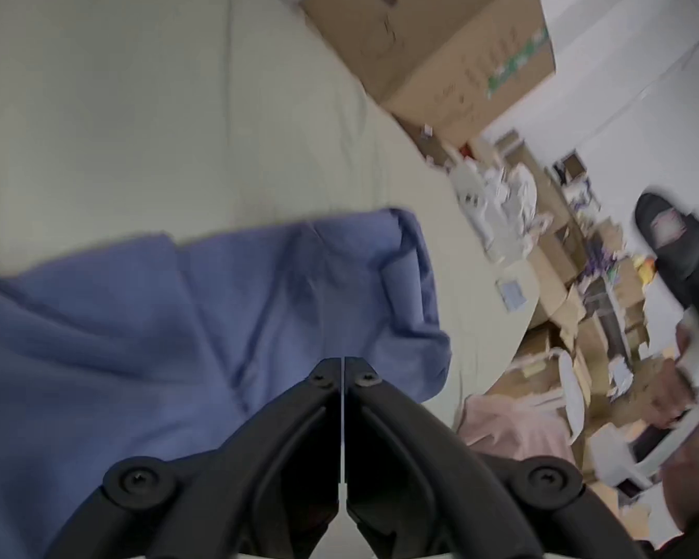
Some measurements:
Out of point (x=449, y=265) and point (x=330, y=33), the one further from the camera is point (x=330, y=33).
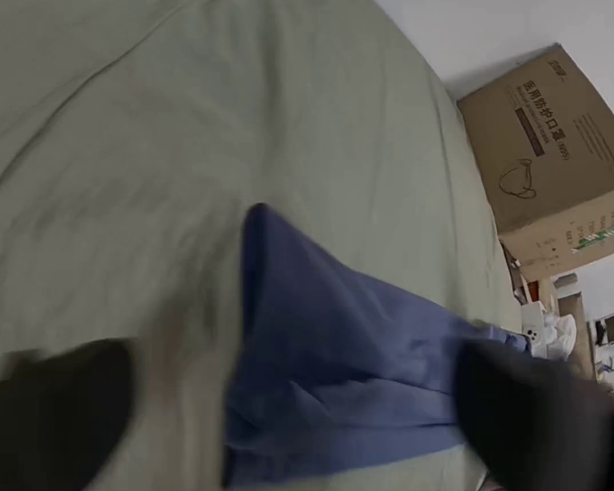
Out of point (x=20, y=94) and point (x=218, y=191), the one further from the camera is point (x=218, y=191).
